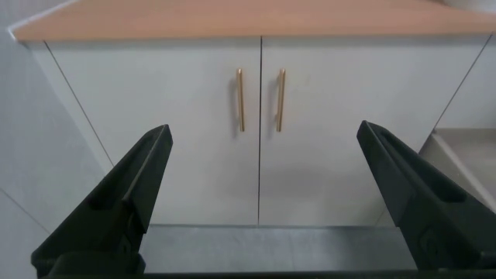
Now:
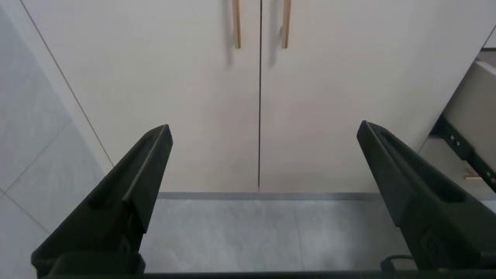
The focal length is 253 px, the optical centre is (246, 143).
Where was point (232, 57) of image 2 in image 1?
[236, 133]
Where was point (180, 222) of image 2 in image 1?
[192, 246]
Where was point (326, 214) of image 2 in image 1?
[318, 239]
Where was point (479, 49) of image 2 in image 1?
[433, 128]
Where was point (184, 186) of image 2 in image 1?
[195, 218]
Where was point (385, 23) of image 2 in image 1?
[357, 112]
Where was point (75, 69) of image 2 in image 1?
[111, 139]
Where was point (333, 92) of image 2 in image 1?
[319, 155]
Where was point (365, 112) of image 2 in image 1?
[346, 168]
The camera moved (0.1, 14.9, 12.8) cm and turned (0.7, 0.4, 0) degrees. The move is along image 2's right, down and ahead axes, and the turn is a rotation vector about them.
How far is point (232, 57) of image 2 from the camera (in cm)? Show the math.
Same point in image 1: (236, 133)
Lens distortion: small
With the camera's turn undone = (236, 133) rotated by (-0.7, -0.4, 0) degrees = (234, 136)
Shift in y = 136 - 57 = 79 px
Pixels from centre = 136 - 143 = -7 px
Depth = (focal length × move down - pixels from centre × move ahead) / shift = (253 × 14.9 - (-7) × 12.8) / 79 = (3769.7 - (-89.6)) / 79 = 3859.3 / 79 = 48.9 cm
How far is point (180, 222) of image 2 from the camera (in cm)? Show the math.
Same point in image 1: (192, 246)
Lens distortion: small
With the camera's turn undone = (192, 246) rotated by (-0.7, -0.4, 0) degrees = (190, 250)
Shift in y = 250 - 222 = 28 px
Pixels from centre = 250 - 143 = 107 px
Depth = (focal length × move down - pixels from centre × move ahead) / shift = (253 × 14.9 - 107 × 12.8) / 28 = (3769.7 - 1369.6) / 28 = 2400.1 / 28 = 85.7 cm
